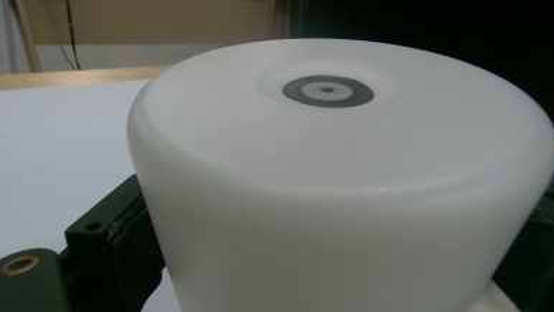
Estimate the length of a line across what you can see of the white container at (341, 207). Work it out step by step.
Actual size ≈ 6.6 cm
Edge pixels: (144, 192), (541, 192)
Size in the image = 541 − 144 = 397 px
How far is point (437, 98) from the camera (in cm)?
6.0
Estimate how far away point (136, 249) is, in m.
0.069
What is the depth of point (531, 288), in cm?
6.8
